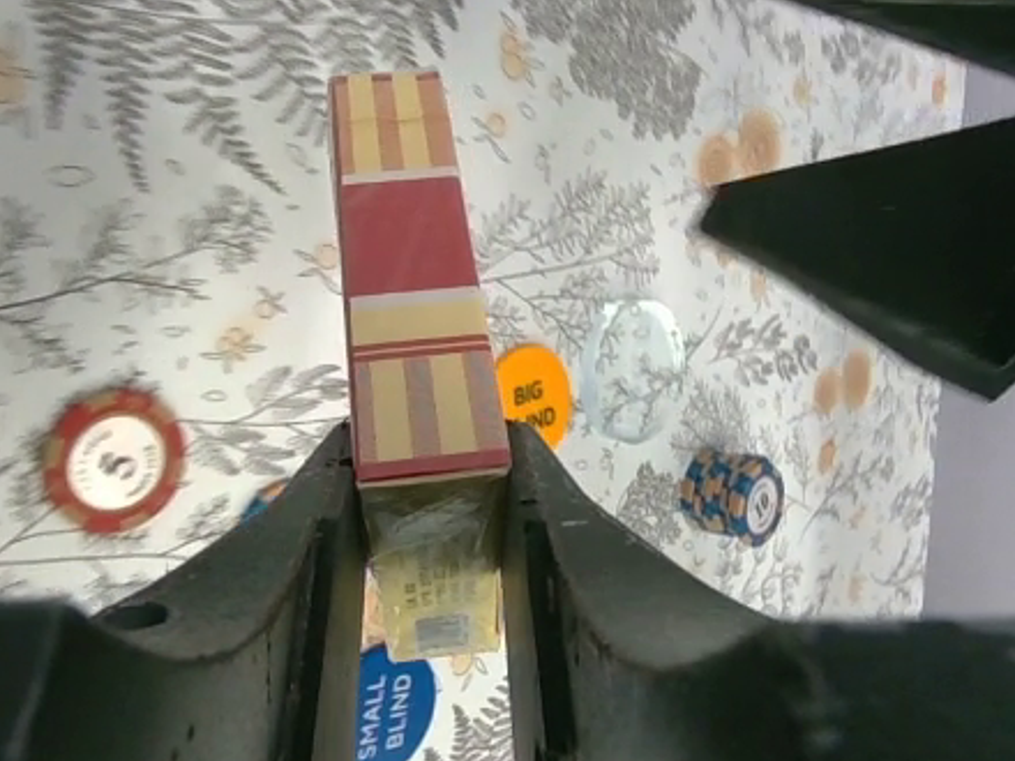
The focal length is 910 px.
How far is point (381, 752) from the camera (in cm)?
31.9
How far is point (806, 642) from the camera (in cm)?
3.4
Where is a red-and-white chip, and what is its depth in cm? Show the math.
Location: (118, 446)
Edge pixels: (62, 511), (165, 409)
Size in pixels = sqrt((165 - 62)^2 + (511 - 409)^2) = 145 px
Real size ≈ 3.8 cm
Depth = focal length * real size / size in pixels = 910 * 3.8 / 145 = 23.8 cm
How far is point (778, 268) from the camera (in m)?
0.232
